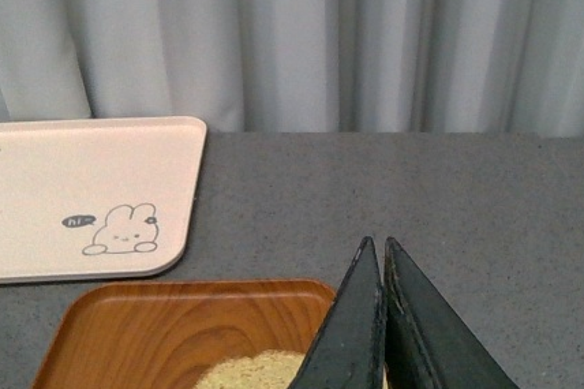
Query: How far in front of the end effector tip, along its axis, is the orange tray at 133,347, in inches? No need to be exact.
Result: 8 inches
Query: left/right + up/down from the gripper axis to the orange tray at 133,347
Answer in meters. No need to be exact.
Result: Left by 0.15 meters, down by 0.28 meters
